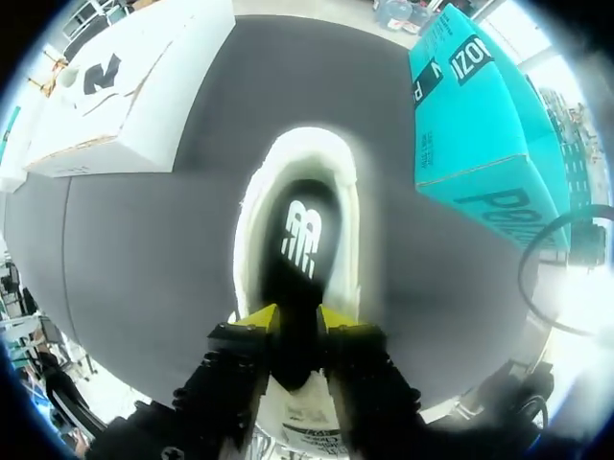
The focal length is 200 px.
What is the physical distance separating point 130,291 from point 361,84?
406 millimetres

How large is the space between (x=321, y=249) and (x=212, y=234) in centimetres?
11.6

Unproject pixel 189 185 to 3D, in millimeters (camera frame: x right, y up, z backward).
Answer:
(-120, 49, -192)

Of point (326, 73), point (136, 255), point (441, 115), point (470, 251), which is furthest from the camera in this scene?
point (470, 251)

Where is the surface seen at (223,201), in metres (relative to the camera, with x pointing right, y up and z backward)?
(-0.080, 0.030, -0.196)

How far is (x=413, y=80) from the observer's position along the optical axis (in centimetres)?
21.3

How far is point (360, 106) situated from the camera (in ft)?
0.69

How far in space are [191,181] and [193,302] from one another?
0.13 m

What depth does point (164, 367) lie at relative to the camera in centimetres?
18.7

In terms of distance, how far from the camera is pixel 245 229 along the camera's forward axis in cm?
12.2

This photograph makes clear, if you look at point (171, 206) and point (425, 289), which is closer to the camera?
point (171, 206)

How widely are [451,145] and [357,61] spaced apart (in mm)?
187

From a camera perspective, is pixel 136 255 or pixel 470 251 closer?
pixel 136 255

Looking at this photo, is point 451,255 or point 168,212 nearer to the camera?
point 168,212

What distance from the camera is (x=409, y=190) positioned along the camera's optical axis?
8.49 inches

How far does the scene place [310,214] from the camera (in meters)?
0.15

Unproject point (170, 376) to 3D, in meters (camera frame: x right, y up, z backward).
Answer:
(-0.187, -0.208, -0.188)

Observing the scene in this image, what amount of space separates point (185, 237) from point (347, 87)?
10.44 inches

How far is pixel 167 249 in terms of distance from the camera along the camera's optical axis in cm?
18.9

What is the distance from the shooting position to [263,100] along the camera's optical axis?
0.651 ft

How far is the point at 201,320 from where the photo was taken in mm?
193

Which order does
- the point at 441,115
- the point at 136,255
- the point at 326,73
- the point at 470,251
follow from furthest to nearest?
the point at 470,251
the point at 326,73
the point at 136,255
the point at 441,115

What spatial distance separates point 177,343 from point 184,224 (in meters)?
0.15
